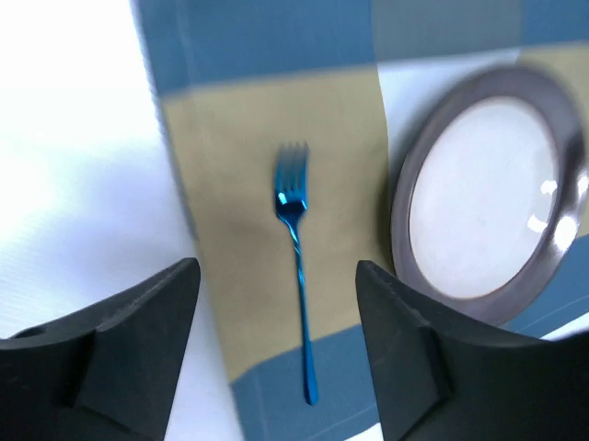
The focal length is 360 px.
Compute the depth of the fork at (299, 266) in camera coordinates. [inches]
Around 10.1 inches
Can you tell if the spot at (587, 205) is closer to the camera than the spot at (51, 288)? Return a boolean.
False
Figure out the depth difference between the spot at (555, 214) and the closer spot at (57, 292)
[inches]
Around 5.1 inches
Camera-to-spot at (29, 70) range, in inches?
Around 6.9 inches
